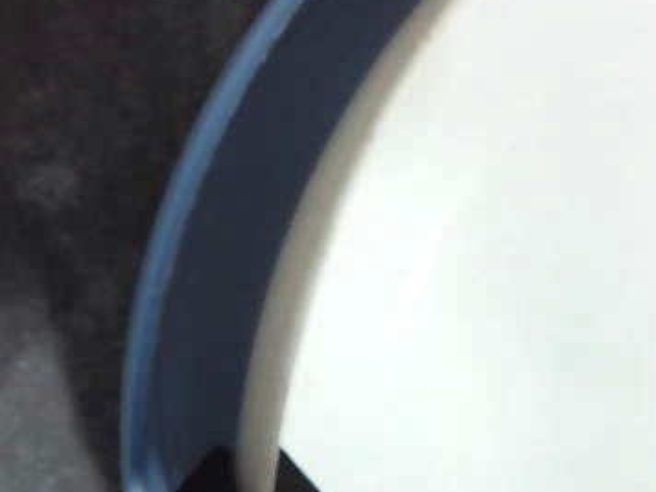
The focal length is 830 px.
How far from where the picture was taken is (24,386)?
0.449 ft

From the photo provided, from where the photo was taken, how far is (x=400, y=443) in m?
0.162

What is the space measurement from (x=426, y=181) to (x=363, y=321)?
27 millimetres

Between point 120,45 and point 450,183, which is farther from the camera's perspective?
point 450,183

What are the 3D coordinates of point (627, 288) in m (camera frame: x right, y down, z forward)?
(0.067, 0.010, 0.195)

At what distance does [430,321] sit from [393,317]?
0.033 ft

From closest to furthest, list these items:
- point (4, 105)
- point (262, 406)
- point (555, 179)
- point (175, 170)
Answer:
point (262, 406) < point (4, 105) < point (175, 170) < point (555, 179)

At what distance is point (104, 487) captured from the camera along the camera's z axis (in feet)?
0.496

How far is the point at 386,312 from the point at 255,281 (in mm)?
25

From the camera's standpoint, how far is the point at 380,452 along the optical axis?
0.159 metres

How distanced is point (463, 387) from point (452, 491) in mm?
23

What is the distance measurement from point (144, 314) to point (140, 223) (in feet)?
0.052

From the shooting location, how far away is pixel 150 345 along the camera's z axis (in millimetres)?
142

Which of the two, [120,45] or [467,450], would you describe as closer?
[120,45]

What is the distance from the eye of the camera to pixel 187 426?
0.474 ft

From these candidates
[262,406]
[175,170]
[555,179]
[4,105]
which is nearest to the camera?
[262,406]

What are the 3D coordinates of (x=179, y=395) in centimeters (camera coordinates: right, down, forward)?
(-2.6, 2.6, 14.4)

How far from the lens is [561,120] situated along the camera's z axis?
16.5cm

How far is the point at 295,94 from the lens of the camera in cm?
14.0

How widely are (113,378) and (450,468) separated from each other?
7.2 centimetres

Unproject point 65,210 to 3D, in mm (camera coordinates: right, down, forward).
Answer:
(-43, -6, 134)

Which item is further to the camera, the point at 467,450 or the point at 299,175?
the point at 467,450

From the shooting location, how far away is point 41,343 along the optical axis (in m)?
0.137
